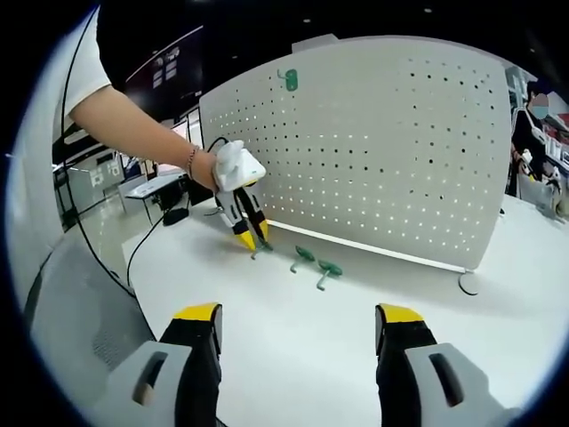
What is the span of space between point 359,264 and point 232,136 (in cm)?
40.5

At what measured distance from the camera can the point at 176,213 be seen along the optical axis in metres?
0.541

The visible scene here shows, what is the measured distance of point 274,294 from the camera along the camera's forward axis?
0.859 ft

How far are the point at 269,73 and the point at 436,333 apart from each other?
0.510m

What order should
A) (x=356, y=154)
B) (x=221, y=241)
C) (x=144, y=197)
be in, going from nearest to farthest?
(x=356, y=154) < (x=221, y=241) < (x=144, y=197)

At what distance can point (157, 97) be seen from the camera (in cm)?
53.6

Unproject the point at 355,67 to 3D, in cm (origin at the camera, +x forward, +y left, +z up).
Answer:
(20.8, -9.2, 23.3)

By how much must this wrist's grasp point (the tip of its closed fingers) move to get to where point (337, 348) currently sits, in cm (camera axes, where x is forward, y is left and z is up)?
(4.7, -3.7, -9.4)

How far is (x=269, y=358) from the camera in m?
0.169

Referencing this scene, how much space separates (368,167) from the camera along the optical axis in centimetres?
27.6

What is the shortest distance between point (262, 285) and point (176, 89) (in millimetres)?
800

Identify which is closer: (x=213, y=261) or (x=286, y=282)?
(x=286, y=282)

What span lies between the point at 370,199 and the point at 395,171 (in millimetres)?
66

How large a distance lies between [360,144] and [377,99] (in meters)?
0.080

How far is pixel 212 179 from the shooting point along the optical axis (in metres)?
0.310

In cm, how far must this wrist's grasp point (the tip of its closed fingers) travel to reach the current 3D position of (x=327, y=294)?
14.3

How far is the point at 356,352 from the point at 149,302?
0.332m

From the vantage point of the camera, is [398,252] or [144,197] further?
[144,197]

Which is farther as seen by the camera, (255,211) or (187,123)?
(187,123)

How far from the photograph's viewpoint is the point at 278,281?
28.6cm

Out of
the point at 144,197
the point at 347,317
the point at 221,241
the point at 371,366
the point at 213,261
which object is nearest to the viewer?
the point at 371,366

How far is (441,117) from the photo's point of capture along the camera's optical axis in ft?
0.572

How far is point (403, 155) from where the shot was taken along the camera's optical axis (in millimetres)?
235

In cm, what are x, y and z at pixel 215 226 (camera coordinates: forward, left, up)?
(48.0, 21.7, -2.1)

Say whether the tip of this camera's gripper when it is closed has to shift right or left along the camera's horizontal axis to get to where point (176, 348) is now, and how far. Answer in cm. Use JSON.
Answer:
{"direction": "left", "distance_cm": 6.2}

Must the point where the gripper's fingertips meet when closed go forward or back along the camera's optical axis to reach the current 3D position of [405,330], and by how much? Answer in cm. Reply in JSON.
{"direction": "back", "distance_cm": 5.9}

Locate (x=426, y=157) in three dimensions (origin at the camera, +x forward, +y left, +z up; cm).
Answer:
(21.4, -19.0, 8.8)
